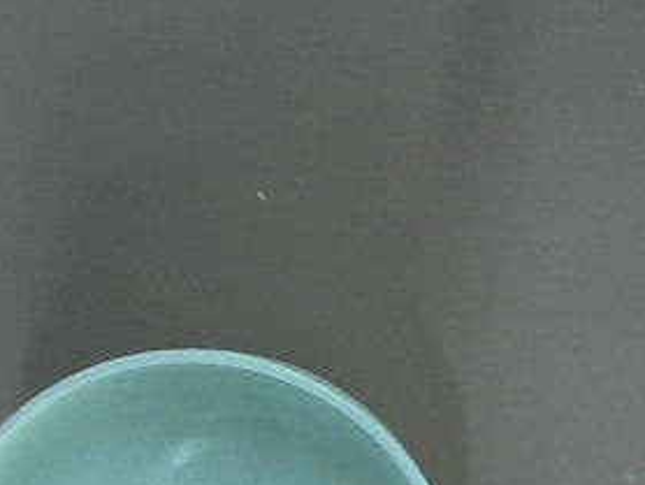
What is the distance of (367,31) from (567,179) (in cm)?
7.3

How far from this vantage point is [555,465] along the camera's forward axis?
12.44 inches

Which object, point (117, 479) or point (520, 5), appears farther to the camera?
point (117, 479)

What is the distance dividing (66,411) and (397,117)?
12.1cm

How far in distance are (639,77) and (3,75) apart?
18.8 centimetres

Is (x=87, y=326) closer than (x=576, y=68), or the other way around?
(x=576, y=68)

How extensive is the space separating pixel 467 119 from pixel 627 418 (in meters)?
0.100

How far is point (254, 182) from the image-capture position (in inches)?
12.66

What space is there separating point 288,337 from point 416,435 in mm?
48

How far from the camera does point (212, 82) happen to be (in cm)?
32.0

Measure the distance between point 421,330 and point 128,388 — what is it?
0.277 feet

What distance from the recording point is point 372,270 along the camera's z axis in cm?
31.9

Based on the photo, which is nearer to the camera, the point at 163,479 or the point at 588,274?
the point at 588,274

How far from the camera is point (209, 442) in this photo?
32.6cm

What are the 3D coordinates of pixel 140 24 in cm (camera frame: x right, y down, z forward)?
(-5.3, -6.4, 32.2)

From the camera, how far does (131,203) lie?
1.076 ft

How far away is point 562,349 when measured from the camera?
0.312m

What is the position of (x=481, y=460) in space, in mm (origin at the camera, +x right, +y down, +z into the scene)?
(47, 65, 320)

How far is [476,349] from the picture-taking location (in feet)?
1.038

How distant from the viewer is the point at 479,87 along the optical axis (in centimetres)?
30.8

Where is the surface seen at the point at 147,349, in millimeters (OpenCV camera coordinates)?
(-52, 32, 332)
